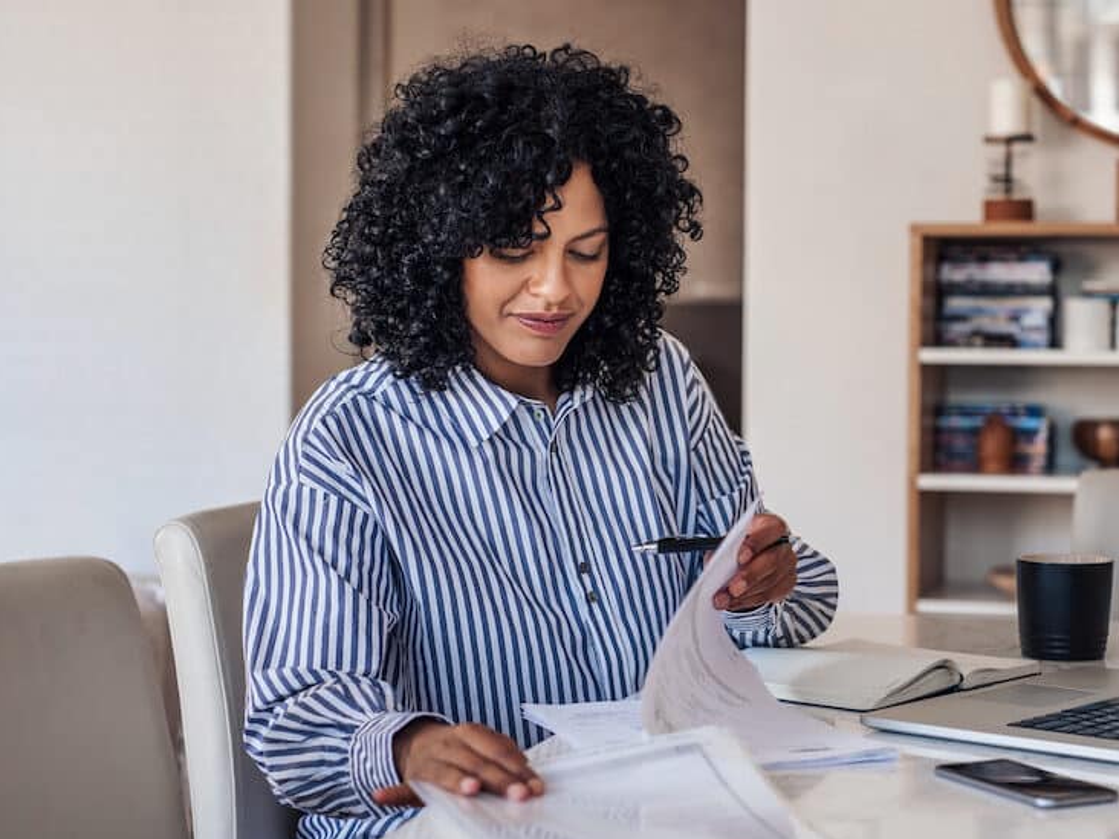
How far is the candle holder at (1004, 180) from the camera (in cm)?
319.3
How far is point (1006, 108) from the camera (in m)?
3.182
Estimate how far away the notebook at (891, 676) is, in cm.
134.0
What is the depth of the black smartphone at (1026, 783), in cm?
101.0
